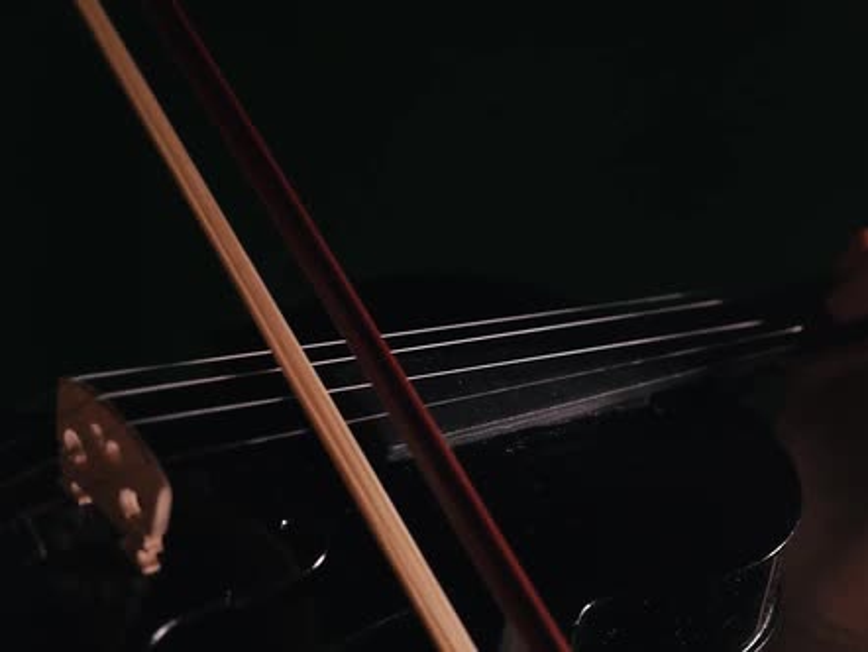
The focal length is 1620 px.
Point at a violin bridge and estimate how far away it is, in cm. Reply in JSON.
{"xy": [112, 472], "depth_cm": 30.6}
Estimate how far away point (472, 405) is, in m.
0.391
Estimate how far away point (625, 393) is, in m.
0.442
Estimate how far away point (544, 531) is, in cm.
37.8
